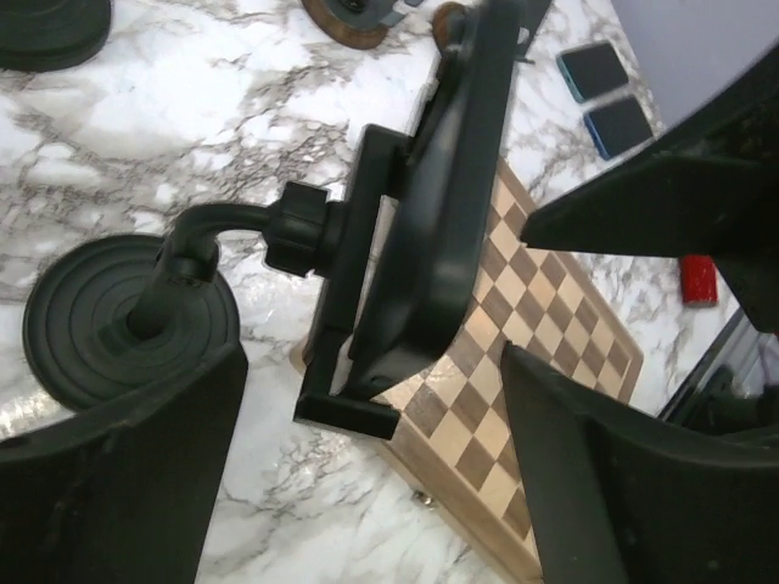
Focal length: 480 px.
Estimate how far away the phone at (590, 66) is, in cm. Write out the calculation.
True size ~ 6.9 cm
Endpoints: (582, 47), (603, 94)
Size in pixels = sqrt((603 - 582)**2 + (94 - 47)**2) = 51 px
Distance from the camera = focal length * true size / size in pixels = 480 * 6.9 / 51 = 64.9 cm
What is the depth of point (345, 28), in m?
0.411
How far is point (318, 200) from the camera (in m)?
0.124
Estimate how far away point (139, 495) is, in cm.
8.8
